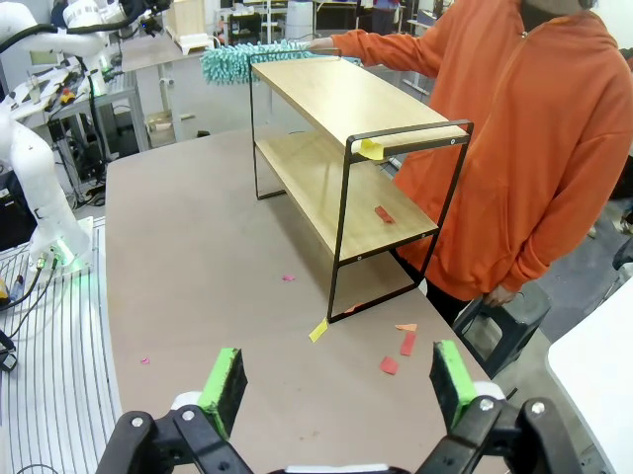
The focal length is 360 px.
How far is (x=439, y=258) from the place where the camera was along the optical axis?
2.208 feet

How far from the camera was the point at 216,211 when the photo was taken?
856 mm

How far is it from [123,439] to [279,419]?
1.568ft

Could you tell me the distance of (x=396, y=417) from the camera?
496mm

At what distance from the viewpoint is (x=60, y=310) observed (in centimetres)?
78.7

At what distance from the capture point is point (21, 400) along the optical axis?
597 millimetres

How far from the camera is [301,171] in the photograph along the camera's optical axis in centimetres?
67.7

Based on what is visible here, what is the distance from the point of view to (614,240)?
1799mm

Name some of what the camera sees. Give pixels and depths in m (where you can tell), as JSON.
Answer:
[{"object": "yellow scrap", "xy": [371, 148], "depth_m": 0.401}, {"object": "shelf", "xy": [341, 99], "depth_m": 0.500}, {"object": "red scrap", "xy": [384, 214], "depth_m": 0.573}, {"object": "fluffy teal duster", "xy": [226, 65]}]

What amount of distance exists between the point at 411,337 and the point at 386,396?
119 mm

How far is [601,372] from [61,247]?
134.8cm

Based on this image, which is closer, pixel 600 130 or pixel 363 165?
pixel 600 130

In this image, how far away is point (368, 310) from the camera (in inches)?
25.11

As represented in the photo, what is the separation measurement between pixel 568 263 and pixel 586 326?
1.486m

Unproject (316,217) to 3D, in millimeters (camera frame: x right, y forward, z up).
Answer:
(16, 586, 48)

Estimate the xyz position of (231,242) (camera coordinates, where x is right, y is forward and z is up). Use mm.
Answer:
(-163, 782, 10)

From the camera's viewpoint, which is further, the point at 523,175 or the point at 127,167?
the point at 127,167

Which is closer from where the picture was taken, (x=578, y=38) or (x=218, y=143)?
(x=578, y=38)
